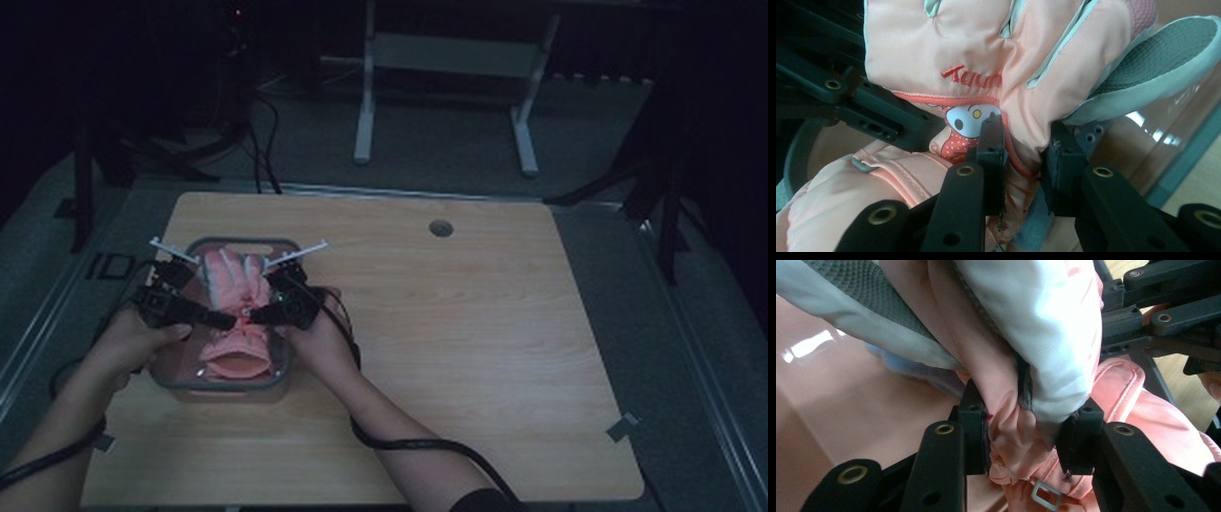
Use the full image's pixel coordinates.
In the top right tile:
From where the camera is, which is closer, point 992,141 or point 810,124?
point 992,141

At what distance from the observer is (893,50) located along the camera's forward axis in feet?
0.308

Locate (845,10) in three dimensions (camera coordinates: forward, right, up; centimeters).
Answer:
(12.2, -8.2, 6.3)

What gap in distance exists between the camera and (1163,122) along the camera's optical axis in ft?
0.496

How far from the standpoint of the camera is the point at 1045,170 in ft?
0.292

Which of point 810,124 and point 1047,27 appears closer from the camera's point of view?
point 1047,27

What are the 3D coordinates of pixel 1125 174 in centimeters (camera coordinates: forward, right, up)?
(14.8, 8.3, -3.2)

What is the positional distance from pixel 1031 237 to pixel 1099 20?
0.124m

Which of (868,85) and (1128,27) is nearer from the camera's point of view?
(1128,27)

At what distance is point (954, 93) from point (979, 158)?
37 millimetres

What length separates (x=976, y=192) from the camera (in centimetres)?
6.1

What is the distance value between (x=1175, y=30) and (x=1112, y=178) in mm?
64

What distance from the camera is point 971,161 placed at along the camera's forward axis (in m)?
0.082

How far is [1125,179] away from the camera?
6.7 cm

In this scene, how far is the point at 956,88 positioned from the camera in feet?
0.323

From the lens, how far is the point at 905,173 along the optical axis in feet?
0.284
